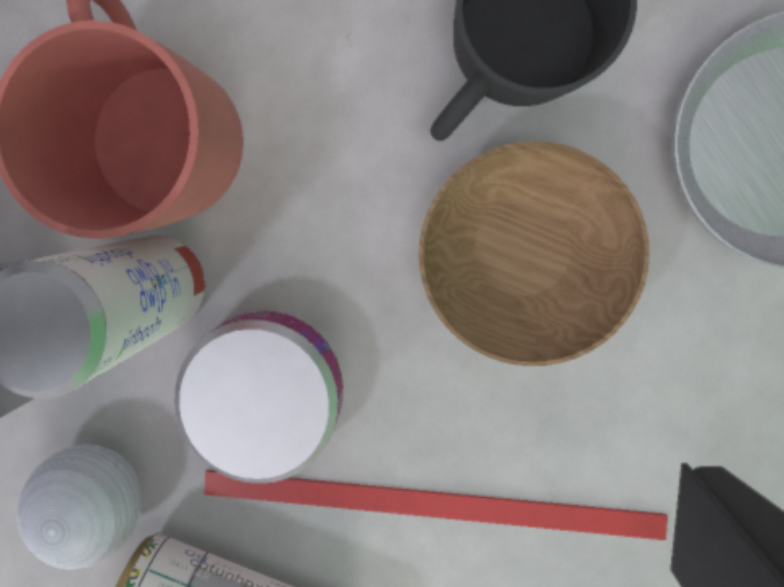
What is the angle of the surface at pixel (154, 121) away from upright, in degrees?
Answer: 90
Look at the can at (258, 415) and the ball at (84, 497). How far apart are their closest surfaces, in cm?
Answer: 3.8
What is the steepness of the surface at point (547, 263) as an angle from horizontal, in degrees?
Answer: 0
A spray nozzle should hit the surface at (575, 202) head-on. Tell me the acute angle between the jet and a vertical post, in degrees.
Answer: 40
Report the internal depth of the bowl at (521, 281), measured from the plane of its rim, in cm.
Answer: 3.3
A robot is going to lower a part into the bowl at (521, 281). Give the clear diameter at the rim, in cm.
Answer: 10.4
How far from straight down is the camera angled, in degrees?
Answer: 9
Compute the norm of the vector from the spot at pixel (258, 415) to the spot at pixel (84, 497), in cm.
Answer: 9.4
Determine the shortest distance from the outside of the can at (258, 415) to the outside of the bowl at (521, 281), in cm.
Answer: 6.1
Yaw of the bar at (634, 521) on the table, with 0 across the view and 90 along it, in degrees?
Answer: 4
